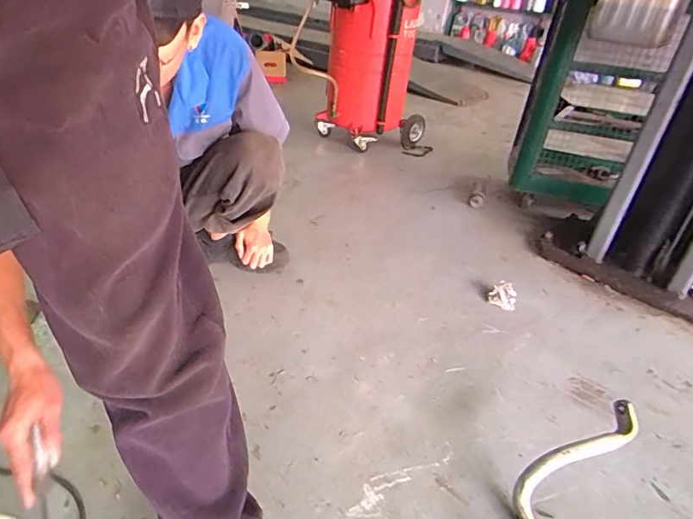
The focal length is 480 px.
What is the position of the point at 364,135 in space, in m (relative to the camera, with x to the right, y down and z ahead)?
(0.078, -0.569, 2.193)

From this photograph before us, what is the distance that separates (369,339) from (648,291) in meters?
0.895

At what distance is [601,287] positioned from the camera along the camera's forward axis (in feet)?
4.812

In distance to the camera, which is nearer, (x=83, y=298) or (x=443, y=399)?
(x=83, y=298)

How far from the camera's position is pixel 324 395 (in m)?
0.989

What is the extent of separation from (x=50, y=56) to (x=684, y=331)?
1517mm

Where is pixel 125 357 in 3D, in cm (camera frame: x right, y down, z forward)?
(-19.1, 8.4, 39.9)

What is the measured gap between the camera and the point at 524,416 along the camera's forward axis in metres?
1.010

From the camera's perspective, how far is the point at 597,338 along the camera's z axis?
1.296 metres

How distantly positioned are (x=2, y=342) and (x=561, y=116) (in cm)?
174.2

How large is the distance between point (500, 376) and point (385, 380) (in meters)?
0.273

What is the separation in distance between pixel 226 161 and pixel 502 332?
79.4cm

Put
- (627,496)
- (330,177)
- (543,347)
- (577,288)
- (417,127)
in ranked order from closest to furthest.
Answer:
(627,496), (543,347), (577,288), (330,177), (417,127)

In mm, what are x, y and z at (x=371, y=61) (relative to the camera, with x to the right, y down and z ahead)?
(101, -835, 2027)

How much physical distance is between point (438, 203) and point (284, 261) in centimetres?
75.6

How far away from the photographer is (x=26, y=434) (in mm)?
571

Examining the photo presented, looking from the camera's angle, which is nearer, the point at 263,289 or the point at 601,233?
the point at 263,289

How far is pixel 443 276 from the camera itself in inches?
56.23

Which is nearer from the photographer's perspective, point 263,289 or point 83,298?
point 83,298

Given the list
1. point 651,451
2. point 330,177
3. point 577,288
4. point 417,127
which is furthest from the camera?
point 417,127

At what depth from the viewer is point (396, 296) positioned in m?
1.298

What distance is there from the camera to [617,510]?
0.857 meters

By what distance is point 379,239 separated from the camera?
1568mm
